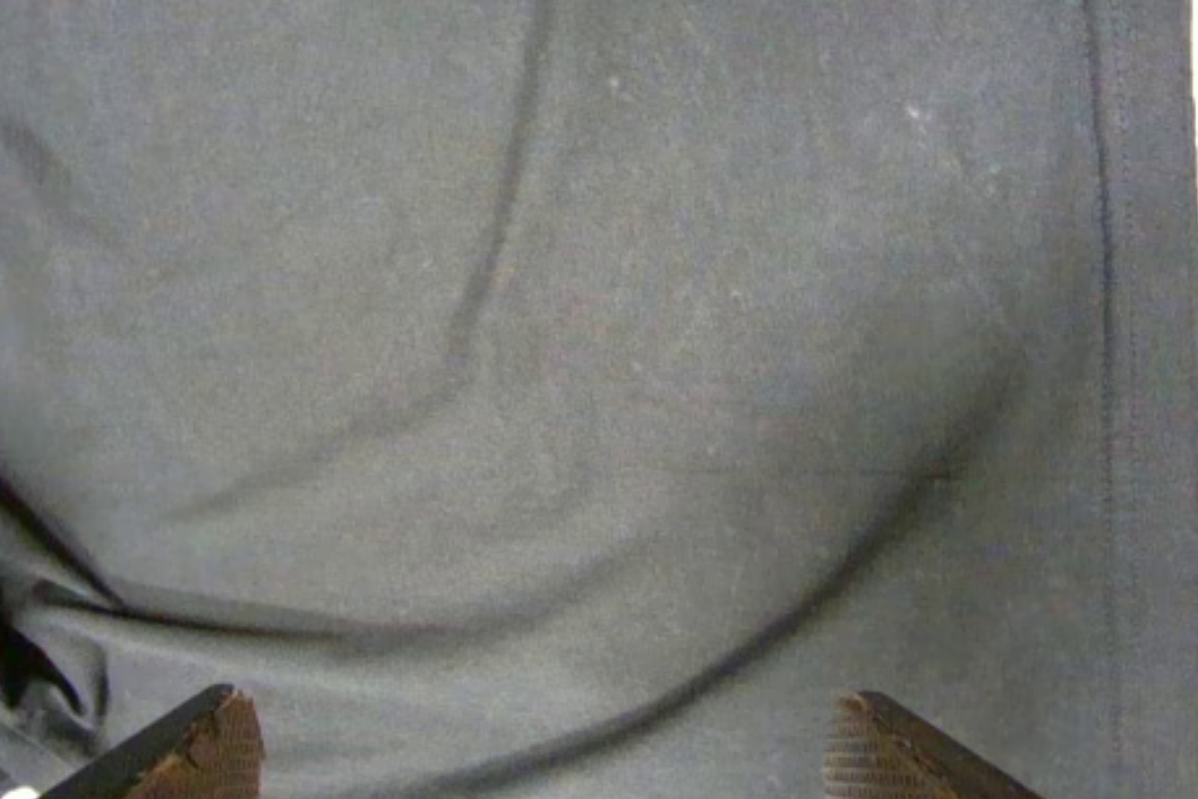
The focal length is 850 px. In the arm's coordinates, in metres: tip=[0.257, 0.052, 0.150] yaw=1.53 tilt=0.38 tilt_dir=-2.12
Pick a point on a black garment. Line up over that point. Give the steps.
Black garment: pixel (510, 353)
Where the gripper would land: (729, 418)
Error right in the picture ≈ -0.068 m
Error up in the picture ≈ 0.014 m
Picture right, in the arm's axes = (cos(yaw), sin(yaw)) = (cos(1.53), sin(1.53)) = (0.041, 0.999)
Picture up, in the arm's axes = (-sin(yaw), cos(yaw)) = (-0.999, 0.041)
Move = error right * picture right + error up * picture up = -0.068 * (0.041, 0.999) + 0.014 * (-0.999, 0.041) = (-0.017, -0.067) m
New position = tip + move = (0.257, 0.052) + (-0.017, -0.067) = (0.240, -0.015) m
Length of the move = sqrt((-0.017)^2 + (-0.067)^2) = 0.069 m
Already lined up (within 0.02 m)? 0.069 >= 0.02, so no
